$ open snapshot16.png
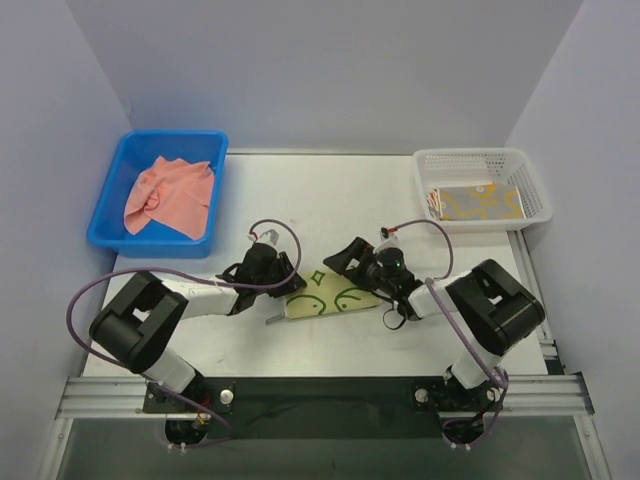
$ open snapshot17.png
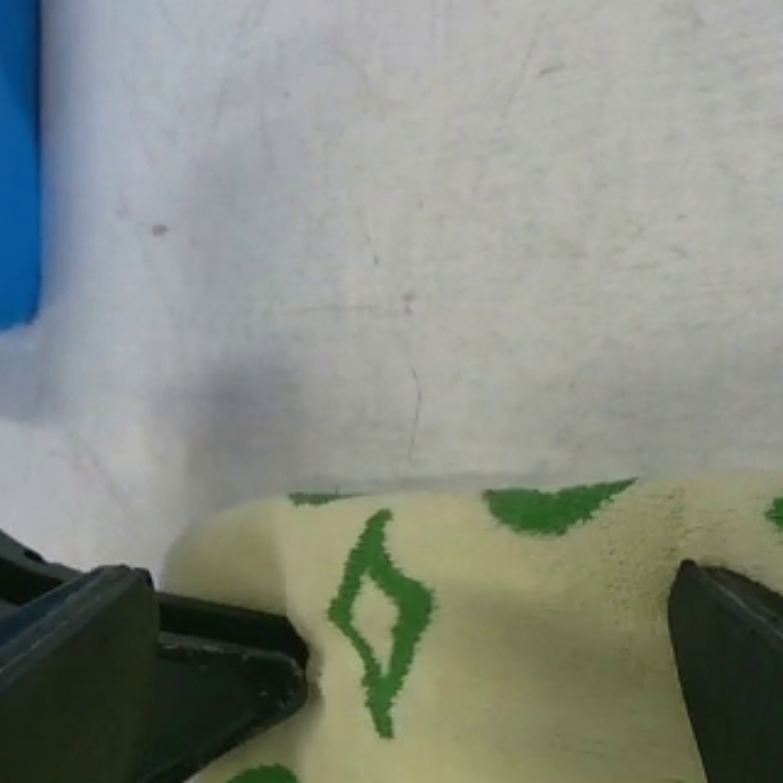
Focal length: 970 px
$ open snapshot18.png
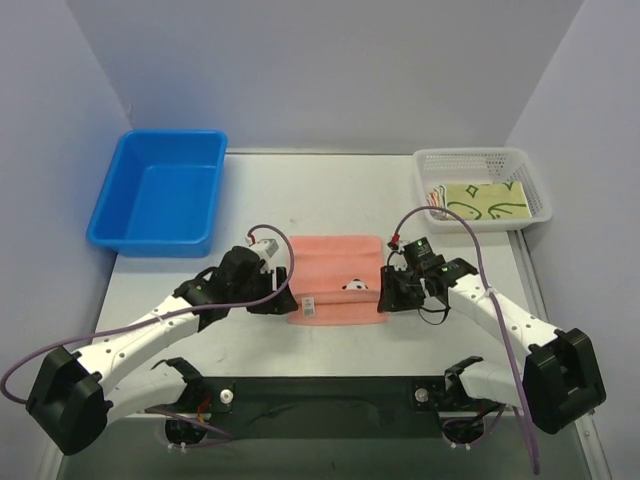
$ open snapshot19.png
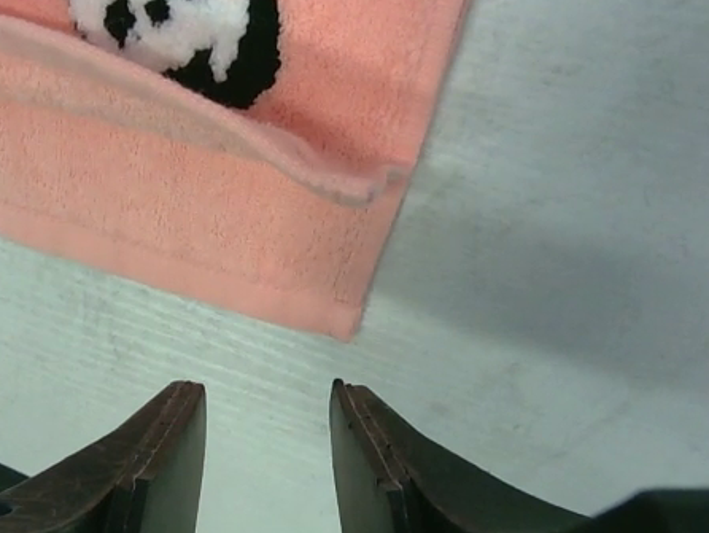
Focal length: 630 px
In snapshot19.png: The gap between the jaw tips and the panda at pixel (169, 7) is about 10.4 centimetres.
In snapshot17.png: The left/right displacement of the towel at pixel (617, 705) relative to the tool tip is 3.6 centimetres right.
